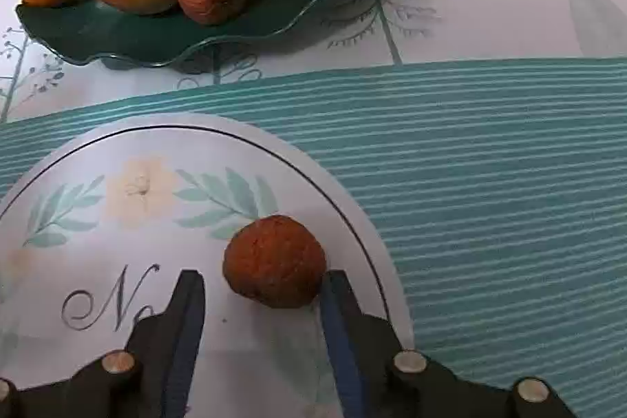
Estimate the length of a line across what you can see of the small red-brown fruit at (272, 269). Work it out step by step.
Real size ≈ 2.7 cm
Edges: (259, 301), (293, 219)
Size in the image = √((293 - 259)² + (301 - 219)²) = 89 px
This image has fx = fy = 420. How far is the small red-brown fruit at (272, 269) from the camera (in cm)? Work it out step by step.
Distance from the camera = focal length · real size / size in the image = 420 · 2.7 / 89 = 12.7 cm
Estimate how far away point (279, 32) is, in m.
0.161
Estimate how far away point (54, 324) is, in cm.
14.9
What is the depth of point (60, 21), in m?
0.204
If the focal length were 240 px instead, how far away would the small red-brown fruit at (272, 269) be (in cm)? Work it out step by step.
Distance from the camera = focal length · real size / size in the image = 240 · 2.7 / 89 = 7.3 cm
